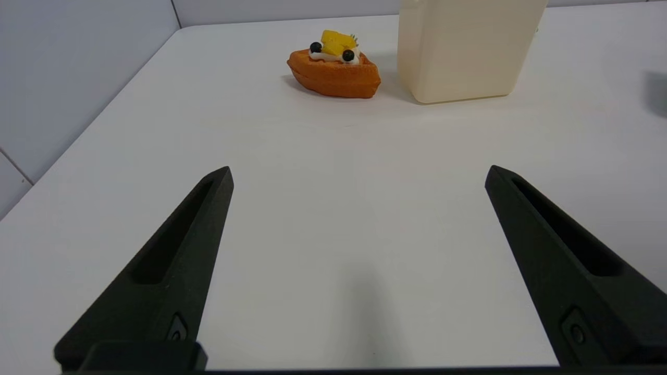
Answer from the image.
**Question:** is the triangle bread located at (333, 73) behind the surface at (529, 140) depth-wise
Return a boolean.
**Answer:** True

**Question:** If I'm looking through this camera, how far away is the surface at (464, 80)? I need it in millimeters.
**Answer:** About 341 millimeters

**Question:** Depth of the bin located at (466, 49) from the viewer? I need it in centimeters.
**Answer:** About 31.5 centimeters

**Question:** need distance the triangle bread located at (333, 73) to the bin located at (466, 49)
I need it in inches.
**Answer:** About 5.2 inches

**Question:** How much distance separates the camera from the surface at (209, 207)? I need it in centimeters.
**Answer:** About 9.6 centimeters

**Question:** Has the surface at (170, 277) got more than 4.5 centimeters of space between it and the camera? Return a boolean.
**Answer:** True

